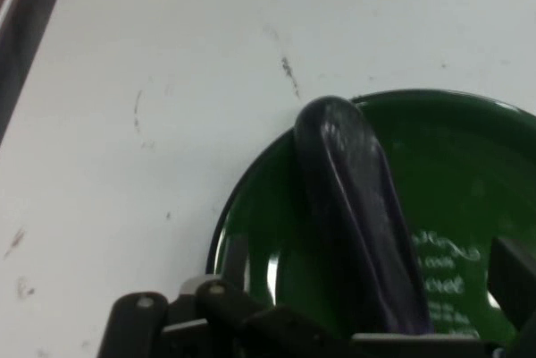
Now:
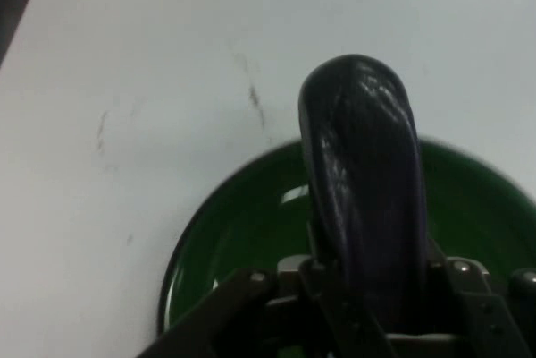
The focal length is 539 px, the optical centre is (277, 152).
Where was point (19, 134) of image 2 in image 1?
[57, 119]
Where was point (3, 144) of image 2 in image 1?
[42, 130]
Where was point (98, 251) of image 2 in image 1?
[141, 227]
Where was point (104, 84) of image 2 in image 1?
[138, 66]
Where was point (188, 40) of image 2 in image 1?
[218, 17]
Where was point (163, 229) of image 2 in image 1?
[204, 203]
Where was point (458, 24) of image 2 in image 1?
out of view
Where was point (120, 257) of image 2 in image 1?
[163, 232]
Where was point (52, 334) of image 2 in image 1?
[100, 310]
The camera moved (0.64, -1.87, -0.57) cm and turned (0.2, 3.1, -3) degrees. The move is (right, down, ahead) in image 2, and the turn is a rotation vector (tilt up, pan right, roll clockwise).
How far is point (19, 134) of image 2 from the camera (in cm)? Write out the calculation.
In image 1: (57, 119)
Lens distortion: small
Without the rotation = (57, 119) rotated by (-0.2, -3.1, 3) degrees = (24, 108)
Disparity in y = 108 - 134 = -26 px
Pixels from centre = 108 - 152 = -44 px
Depth = (focal length · move down - pixels from centre · move ahead) / disparity = (539 · (-1.87) - (-44) · (-0.57)) / (-26) = (-1007.93 - 25.08) / (-26) = -1033.01 / (-26) = 39.7 cm
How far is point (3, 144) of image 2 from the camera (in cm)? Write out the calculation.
In image 1: (42, 130)
Lens distortion: small
Without the rotation = (42, 130) rotated by (-0.2, -3.1, 3) degrees = (8, 118)
Disparity in y = 118 - 144 = -26 px
Pixels from centre = 118 - 152 = -34 px
Depth = (focal length · move down - pixels from centre · move ahead) / disparity = (539 · (-1.87) - (-34) · (-0.57)) / (-26) = (-1007.93 - 19.38) / (-26) = -1027.31 / (-26) = 39.5 cm
